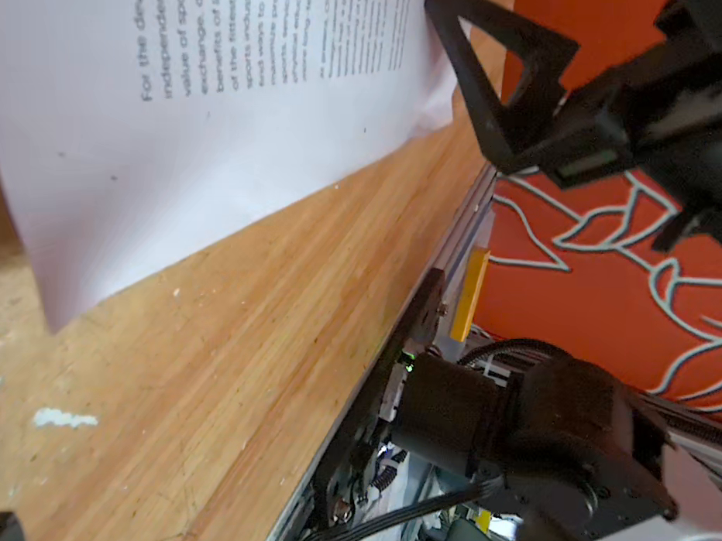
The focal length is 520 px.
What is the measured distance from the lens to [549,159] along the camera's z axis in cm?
24.4

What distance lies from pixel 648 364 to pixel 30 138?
704 mm

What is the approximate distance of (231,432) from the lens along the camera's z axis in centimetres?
18.3

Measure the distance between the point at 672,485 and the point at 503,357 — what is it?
1.352ft

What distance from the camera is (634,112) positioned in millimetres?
217

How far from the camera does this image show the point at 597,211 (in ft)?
1.944

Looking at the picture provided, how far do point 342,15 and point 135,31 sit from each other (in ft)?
0.306

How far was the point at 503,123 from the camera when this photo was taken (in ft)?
0.839

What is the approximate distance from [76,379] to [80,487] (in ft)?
0.095

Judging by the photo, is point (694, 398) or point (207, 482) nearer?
point (207, 482)

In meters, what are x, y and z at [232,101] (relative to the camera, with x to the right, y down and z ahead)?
(-0.034, -0.042, 0.131)

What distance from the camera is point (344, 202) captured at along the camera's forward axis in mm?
222

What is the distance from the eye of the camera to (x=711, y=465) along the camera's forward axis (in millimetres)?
660

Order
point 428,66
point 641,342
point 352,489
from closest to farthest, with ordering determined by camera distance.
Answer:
1. point 428,66
2. point 352,489
3. point 641,342

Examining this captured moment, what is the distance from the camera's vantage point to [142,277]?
0.118 meters

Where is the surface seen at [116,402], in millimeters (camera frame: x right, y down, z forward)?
(-61, 31, 122)

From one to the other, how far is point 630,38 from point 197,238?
0.485m

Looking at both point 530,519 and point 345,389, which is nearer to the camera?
point 530,519

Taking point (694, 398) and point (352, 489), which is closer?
point (352, 489)

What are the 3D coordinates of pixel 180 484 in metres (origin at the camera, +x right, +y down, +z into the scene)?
(-0.058, 0.063, 0.160)

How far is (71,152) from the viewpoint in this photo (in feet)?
0.297

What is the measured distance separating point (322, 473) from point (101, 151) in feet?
0.767

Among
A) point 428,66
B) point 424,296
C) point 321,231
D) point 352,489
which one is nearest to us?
point 321,231
